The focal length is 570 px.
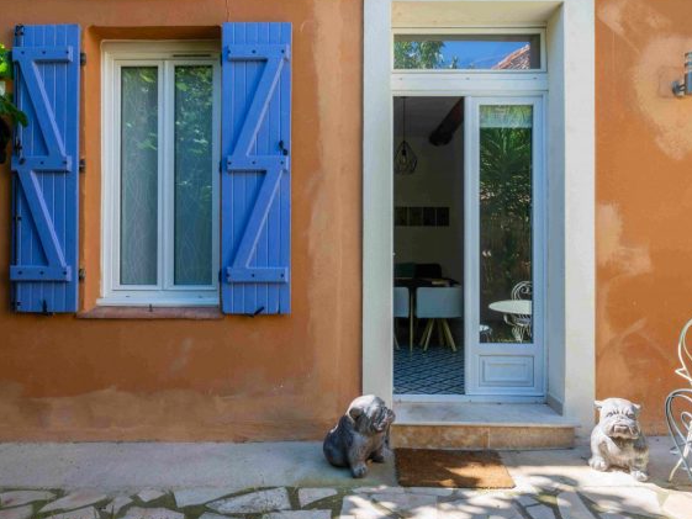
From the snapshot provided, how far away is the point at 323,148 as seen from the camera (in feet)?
12.1

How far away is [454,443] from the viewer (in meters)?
3.66

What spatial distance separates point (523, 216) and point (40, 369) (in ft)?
11.4

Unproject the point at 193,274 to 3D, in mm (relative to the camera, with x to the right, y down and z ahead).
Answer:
(-1080, 104, 3956)

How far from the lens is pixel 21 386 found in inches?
144

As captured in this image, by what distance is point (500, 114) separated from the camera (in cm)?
410

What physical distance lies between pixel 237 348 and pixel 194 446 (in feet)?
2.22

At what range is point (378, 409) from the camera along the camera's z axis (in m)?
3.20

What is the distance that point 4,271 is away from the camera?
3.64 metres

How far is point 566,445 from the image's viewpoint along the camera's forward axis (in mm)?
3679

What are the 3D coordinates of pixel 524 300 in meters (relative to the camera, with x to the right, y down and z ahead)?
(1.28, 0.29, 4.14)

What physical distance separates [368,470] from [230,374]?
108cm

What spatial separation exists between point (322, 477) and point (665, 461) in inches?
79.4

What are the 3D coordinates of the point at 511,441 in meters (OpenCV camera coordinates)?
(1.04, 1.16, 3.67)

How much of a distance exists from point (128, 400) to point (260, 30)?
2567 millimetres

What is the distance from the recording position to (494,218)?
413 cm

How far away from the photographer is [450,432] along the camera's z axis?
3.67 metres

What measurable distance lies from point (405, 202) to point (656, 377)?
235 inches
